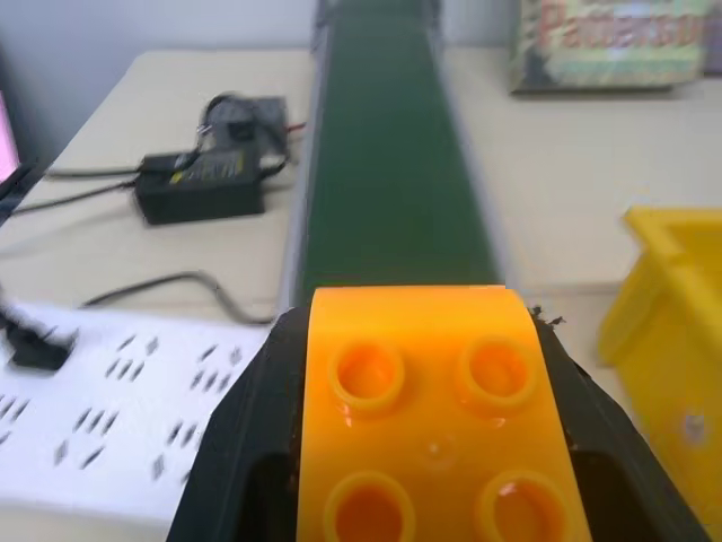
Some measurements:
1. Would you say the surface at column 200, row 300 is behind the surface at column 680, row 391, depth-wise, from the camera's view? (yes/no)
Yes.
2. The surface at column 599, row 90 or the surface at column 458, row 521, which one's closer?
The surface at column 458, row 521.
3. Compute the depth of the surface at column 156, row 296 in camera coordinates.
Approx. 27.8 cm.
